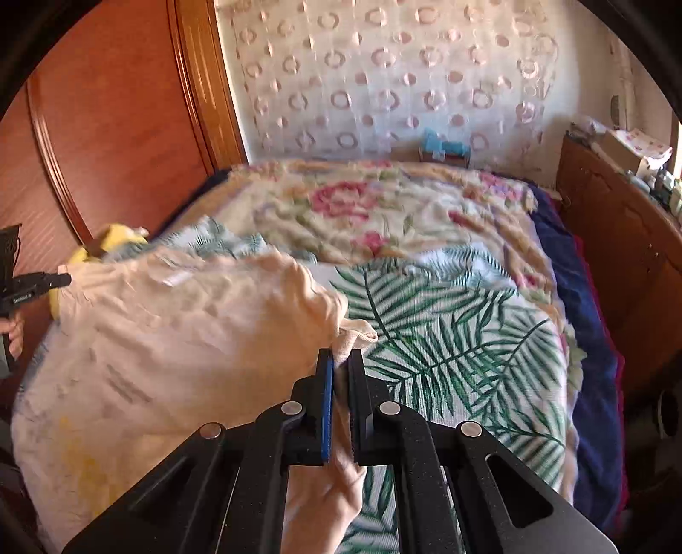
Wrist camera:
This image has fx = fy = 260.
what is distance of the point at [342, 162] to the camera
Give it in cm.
105.8 cm
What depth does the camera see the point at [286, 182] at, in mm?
974 mm
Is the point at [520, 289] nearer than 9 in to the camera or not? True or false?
False
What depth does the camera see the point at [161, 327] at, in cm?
17.8 cm
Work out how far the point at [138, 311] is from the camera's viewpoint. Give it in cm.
19.7 cm
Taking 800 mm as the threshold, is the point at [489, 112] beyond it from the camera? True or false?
True
